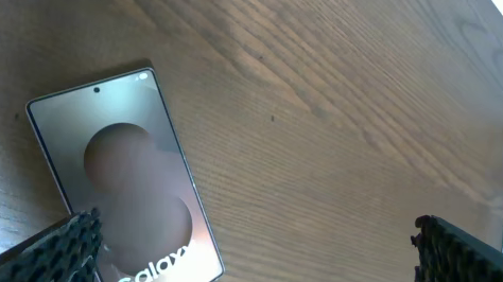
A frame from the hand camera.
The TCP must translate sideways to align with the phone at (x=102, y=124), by 10 centimeters left.
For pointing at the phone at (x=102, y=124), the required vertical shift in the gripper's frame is down.
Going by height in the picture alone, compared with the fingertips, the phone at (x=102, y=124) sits higher.
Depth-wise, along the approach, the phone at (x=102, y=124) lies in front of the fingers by 12 centimeters.
